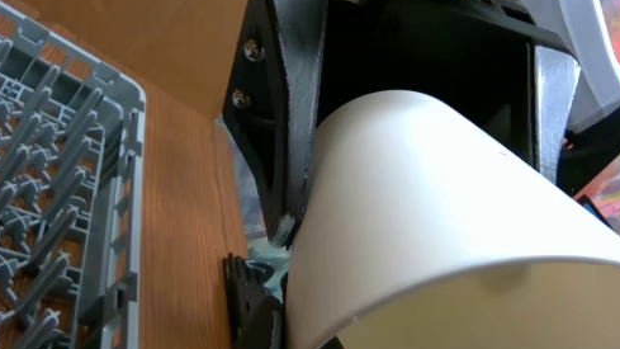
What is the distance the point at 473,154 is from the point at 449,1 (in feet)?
0.25

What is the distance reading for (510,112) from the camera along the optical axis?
14.3cm

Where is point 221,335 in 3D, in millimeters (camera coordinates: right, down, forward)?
(-111, 201, 510)

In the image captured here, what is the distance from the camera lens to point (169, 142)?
0.71 m

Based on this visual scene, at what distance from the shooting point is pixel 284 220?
102 millimetres

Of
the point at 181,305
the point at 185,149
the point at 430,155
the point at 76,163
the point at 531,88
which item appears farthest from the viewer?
the point at 185,149

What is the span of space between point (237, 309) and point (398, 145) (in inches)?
19.15

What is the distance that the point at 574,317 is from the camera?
0.312 ft

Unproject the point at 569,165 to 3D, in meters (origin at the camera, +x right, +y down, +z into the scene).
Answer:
(0.221, -0.008, 0.361)

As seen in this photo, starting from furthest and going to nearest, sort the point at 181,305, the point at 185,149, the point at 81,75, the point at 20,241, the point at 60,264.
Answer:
the point at 185,149
the point at 81,75
the point at 181,305
the point at 20,241
the point at 60,264

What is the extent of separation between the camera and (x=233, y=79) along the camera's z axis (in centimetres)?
14.4

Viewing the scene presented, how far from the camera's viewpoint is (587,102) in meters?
0.33

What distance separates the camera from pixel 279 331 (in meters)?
0.08

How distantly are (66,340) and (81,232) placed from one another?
0.396ft

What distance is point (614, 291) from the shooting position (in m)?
0.09

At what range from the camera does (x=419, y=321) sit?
0.389ft

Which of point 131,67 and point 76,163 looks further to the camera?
point 131,67

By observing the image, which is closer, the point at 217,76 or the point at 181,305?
the point at 181,305

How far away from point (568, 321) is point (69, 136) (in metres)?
0.56

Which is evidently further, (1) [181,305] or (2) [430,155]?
(1) [181,305]

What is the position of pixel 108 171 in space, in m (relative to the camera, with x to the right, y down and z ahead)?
(-0.246, -0.003, 0.488)

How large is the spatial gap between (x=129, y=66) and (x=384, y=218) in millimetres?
829
